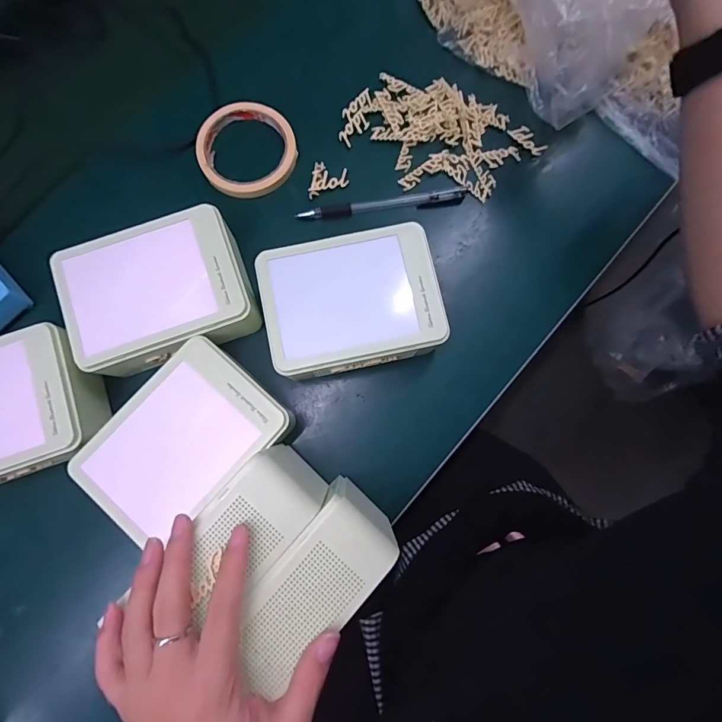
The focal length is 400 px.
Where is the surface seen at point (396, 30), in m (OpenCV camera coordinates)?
(0.037, -0.341, 0.418)

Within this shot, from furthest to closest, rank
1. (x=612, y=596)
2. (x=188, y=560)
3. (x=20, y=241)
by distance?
(x=612, y=596)
(x=20, y=241)
(x=188, y=560)

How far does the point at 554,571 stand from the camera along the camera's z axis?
454 mm

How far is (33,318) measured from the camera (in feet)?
1.223

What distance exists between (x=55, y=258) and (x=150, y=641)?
0.946 feet

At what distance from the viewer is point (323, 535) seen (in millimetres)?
242

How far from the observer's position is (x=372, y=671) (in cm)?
43.5

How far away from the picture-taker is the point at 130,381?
1.201ft

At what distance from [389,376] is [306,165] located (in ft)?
0.726

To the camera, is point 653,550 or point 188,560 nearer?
point 188,560

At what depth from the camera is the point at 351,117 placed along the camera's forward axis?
399 millimetres

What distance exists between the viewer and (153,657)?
0.214 meters

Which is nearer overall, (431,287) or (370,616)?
(431,287)

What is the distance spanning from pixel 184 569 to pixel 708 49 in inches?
17.09

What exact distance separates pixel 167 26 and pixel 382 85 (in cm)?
24.7

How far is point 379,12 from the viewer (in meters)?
0.424

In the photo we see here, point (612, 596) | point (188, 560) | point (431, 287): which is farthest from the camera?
point (612, 596)

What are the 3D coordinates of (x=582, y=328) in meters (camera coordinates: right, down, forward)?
(0.378, -0.055, 0.689)

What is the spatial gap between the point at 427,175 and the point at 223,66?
0.244 m

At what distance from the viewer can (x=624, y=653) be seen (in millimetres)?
404

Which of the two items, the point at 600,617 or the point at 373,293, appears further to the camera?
the point at 600,617

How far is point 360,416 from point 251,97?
333 millimetres

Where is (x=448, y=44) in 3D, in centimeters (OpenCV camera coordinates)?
(9.0, -32.4, 41.5)
